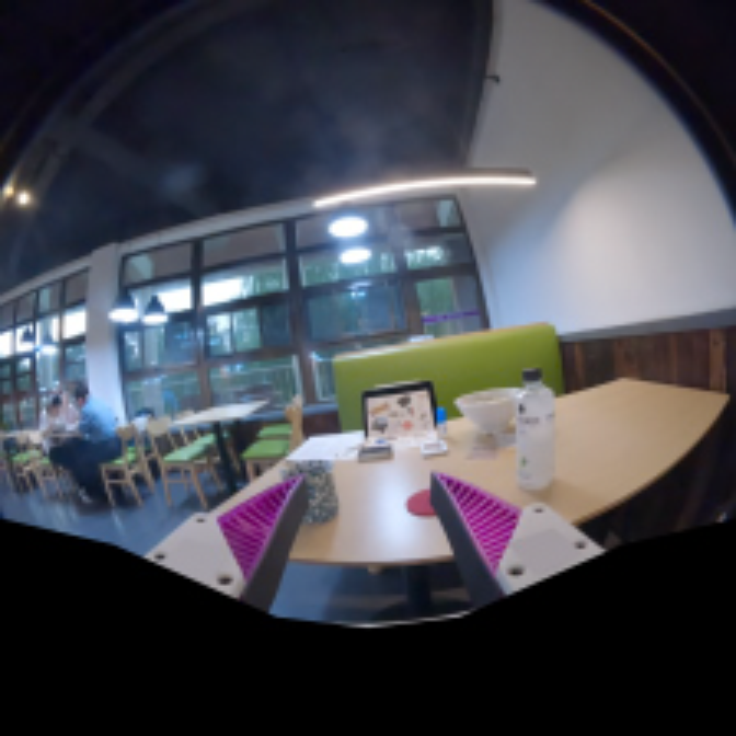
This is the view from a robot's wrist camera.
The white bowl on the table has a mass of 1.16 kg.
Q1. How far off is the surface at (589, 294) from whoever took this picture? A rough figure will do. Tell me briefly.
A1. The surface at (589, 294) sits 4 ft from the camera.

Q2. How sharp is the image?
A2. Slightly blurry and soft

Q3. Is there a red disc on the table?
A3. Yes, a round red disc lies on the table.

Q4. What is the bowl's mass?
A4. The bowl's mass is 1.16 kg.

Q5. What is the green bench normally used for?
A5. Sitting on

